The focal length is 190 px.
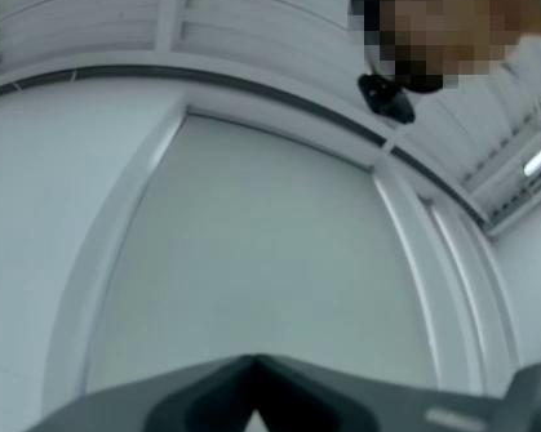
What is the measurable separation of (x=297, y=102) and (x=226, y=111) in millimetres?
603

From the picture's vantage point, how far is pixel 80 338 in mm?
283

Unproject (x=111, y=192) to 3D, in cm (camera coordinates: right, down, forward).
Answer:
(-45.5, -8.9, 47.2)

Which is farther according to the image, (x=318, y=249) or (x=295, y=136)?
(x=295, y=136)

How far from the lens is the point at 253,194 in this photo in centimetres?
90.0

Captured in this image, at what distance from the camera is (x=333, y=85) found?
1476mm

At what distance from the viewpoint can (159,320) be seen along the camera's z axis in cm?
42.9

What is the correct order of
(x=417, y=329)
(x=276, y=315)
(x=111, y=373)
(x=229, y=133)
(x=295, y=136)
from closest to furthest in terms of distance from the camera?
(x=111, y=373)
(x=276, y=315)
(x=417, y=329)
(x=229, y=133)
(x=295, y=136)

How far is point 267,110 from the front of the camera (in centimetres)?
132.5

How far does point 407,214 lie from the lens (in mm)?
1254

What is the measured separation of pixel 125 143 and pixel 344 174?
1.330 meters

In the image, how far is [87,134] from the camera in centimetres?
58.8

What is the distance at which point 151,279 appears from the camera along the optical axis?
0.497 metres

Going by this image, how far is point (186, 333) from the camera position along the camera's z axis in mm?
435

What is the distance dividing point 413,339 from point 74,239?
1.357m

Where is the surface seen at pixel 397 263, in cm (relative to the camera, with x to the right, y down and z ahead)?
(73.8, 24.6, 101.2)

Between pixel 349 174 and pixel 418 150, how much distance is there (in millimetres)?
932

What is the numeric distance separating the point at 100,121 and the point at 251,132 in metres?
0.892

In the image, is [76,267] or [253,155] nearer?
[76,267]

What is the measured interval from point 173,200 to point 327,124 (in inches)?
49.61

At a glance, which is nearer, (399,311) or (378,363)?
(378,363)

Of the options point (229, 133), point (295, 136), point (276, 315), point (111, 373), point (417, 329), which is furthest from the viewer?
point (295, 136)

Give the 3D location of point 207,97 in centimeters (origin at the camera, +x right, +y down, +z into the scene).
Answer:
(-39.9, -81.1, 121.6)
